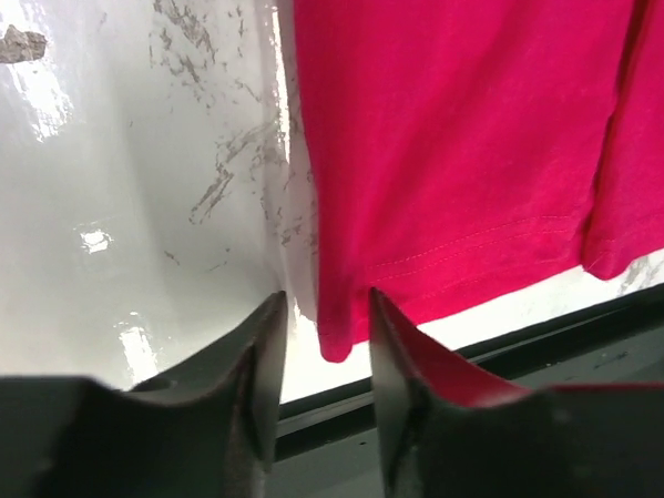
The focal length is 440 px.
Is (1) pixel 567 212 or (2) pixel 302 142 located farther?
(1) pixel 567 212

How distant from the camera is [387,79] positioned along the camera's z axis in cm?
11.8

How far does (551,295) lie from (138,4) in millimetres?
204

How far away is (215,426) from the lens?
0.064 metres

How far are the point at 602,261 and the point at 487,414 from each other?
182mm

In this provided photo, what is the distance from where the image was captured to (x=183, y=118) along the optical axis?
0.112 meters

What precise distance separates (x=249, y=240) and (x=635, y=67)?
0.143 meters

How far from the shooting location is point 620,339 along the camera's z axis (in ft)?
0.843

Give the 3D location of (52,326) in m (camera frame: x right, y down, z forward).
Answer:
(-0.083, 0.023, 0.127)

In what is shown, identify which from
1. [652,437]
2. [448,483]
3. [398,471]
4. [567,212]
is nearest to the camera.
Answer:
[652,437]

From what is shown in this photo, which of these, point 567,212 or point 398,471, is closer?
point 398,471

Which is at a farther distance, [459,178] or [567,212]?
[567,212]

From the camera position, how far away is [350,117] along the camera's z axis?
0.119 m

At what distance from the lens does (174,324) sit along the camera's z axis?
0.465 ft

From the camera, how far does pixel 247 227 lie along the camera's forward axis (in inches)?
5.28

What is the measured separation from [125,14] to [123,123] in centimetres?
2.5

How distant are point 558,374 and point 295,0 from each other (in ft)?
0.784

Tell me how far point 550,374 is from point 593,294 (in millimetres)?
53

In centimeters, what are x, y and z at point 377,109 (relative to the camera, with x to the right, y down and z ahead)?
(1.3, -3.9, 12.1)

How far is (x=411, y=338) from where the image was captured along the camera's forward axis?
10.2cm

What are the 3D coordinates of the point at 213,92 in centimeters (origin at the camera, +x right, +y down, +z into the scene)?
(-3.1, -4.0, 11.2)

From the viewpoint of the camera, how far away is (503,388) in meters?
0.071

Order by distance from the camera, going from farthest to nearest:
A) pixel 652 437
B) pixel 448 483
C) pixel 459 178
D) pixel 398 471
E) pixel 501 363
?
pixel 501 363 → pixel 459 178 → pixel 398 471 → pixel 448 483 → pixel 652 437
